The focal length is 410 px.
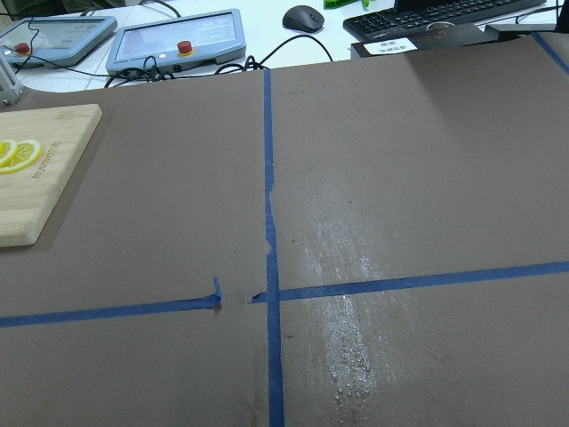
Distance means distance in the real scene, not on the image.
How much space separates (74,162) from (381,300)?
1.273 feet

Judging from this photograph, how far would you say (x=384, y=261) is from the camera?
359 mm

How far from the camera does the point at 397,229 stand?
1.254 ft

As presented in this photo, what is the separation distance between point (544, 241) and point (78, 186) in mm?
479

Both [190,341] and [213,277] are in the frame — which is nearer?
[190,341]

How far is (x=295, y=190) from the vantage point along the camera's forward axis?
432 millimetres

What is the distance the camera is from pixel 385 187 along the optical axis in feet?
1.389

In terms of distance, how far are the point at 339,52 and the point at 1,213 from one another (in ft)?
2.195

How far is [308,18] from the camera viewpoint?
937mm

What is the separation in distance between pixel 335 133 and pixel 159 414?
348 mm

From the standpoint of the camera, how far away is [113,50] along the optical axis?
0.903m

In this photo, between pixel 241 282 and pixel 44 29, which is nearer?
pixel 241 282

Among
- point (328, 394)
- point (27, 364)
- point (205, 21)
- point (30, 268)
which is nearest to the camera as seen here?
point (328, 394)

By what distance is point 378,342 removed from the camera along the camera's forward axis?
0.307 m

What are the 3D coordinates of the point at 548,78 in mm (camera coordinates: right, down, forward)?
(344, -175, 536)

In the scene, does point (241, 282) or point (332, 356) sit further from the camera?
point (241, 282)

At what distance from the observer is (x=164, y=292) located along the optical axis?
35.7 cm

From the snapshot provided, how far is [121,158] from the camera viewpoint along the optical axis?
1.640 ft

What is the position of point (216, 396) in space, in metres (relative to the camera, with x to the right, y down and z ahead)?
(-0.049, 0.130, 0.291)

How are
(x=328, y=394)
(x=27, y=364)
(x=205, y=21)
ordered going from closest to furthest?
(x=328, y=394)
(x=27, y=364)
(x=205, y=21)

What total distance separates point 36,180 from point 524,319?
1.622ft

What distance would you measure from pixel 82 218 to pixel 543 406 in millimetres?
433

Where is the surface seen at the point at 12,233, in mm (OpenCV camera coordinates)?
(-267, 21, 402)
